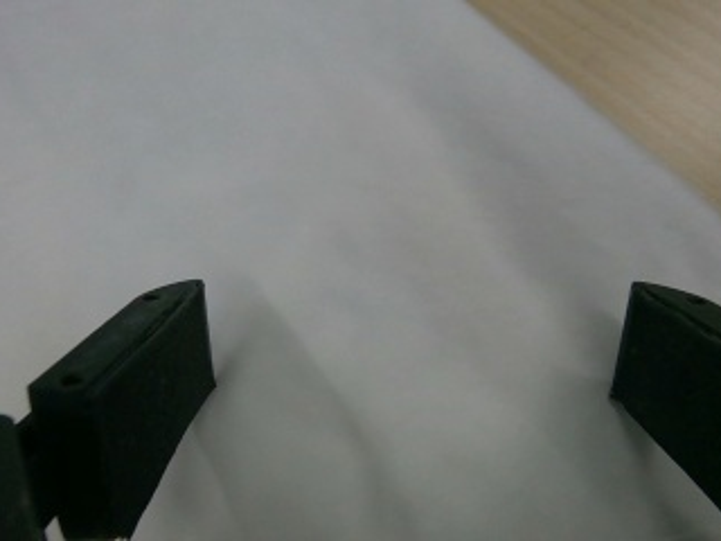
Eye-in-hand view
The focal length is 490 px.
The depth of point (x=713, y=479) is 7 centimeters.
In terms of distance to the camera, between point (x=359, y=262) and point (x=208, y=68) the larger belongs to point (x=208, y=68).
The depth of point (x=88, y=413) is 6 centimeters.
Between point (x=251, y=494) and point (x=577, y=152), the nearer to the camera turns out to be point (x=251, y=494).
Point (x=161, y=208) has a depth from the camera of 12 centimeters.
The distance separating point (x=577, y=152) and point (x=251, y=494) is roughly 11 centimeters.
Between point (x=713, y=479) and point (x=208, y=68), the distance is 15 centimeters.
